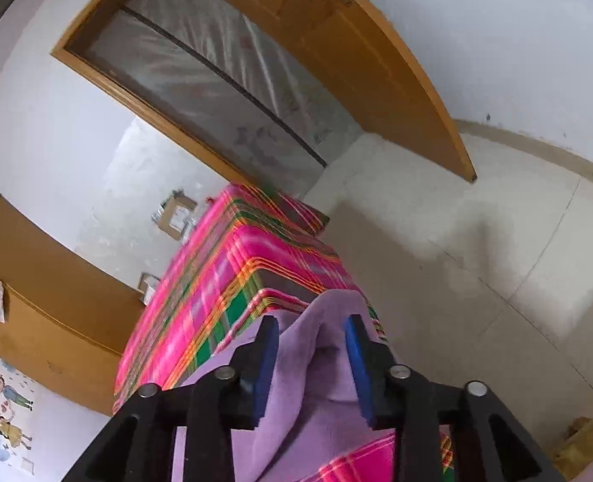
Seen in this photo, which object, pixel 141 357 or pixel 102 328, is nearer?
pixel 141 357

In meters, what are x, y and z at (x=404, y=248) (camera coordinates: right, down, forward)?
(0.441, 0.026, 1.010)

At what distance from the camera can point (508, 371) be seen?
0.482 m

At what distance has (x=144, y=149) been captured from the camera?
3.878 feet

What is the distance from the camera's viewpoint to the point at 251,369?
80mm

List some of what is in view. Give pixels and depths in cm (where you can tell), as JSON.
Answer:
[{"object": "low wooden cabinet", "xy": [50, 291]}, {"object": "open wooden door", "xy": [378, 61], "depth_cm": 73.2}, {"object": "purple garment", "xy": [310, 364]}]

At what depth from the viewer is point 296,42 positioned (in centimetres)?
111.9

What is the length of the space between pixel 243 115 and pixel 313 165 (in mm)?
612

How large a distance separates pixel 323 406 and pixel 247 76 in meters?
1.743

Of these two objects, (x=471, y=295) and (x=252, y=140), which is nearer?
(x=471, y=295)

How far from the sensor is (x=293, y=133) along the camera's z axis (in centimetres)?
167.2

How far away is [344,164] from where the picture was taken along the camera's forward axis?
171.0 centimetres

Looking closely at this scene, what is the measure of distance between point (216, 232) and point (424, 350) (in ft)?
2.374

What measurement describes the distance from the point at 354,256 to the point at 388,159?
0.630 metres

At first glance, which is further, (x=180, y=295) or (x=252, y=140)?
(x=252, y=140)

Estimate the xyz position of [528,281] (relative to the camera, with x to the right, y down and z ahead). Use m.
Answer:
(0.711, 0.115, 0.558)

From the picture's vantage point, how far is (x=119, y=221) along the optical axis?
4.261 ft

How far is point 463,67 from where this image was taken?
690 mm
